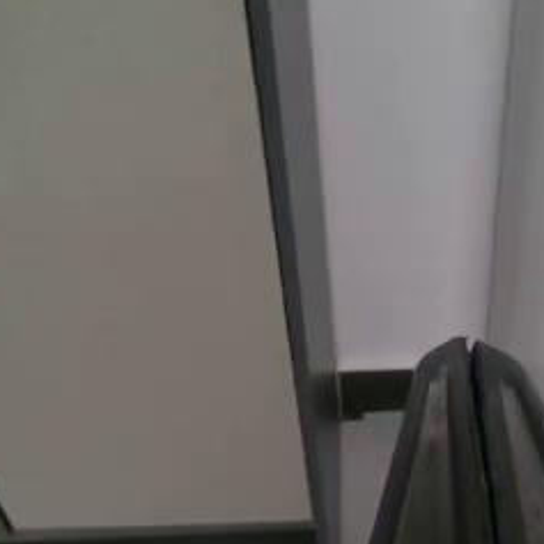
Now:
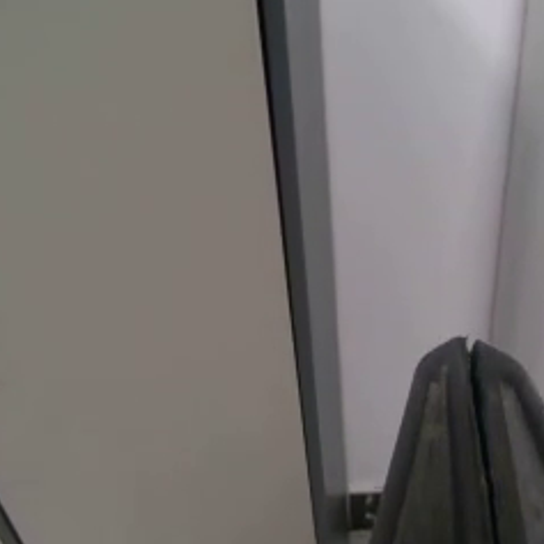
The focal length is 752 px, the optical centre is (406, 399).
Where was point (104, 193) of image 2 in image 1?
out of view
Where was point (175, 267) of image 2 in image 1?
out of view
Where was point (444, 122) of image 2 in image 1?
out of view
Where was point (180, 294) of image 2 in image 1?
out of view
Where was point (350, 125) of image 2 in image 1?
out of view
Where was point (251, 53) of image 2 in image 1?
out of view
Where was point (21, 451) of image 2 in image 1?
out of view
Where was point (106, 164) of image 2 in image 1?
out of view
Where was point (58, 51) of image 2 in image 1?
out of view
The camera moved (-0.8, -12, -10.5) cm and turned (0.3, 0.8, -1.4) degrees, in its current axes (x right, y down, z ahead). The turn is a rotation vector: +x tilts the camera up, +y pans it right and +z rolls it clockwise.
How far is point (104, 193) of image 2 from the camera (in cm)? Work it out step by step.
In image 1: out of view, so can't triangulate
Depth by eye ≈ 31.9 cm
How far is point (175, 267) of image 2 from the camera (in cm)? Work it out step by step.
In image 1: out of view, so can't triangulate
Depth by eye ≈ 34.5 cm
